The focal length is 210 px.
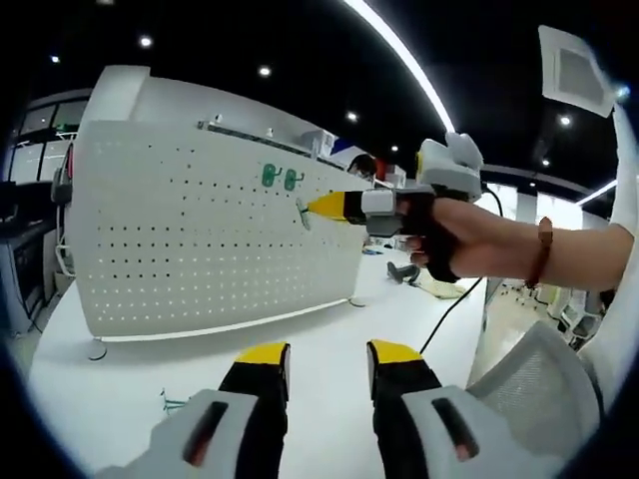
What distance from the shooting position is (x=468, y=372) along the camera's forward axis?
0.296 metres

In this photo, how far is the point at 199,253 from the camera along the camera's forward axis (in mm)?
316

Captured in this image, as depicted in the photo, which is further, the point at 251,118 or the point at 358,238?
the point at 251,118

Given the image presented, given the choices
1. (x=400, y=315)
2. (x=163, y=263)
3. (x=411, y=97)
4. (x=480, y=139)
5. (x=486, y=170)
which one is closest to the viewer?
(x=163, y=263)

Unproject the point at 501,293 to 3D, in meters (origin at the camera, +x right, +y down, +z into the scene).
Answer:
(3.876, 1.082, 3.332)

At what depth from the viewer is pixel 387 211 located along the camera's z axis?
0.177 metres

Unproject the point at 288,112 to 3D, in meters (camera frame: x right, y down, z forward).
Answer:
(-0.597, -2.139, 2.901)

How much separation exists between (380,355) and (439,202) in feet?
0.476

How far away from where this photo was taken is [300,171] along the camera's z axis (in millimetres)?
425

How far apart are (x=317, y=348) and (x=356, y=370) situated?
9.3 centimetres

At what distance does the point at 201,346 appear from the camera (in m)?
0.301

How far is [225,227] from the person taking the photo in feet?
1.119

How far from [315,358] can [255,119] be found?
125.07 inches

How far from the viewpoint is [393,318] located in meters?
0.550

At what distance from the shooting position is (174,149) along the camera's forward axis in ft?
0.800

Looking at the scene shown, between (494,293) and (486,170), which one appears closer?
(494,293)

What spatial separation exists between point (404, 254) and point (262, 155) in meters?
1.703
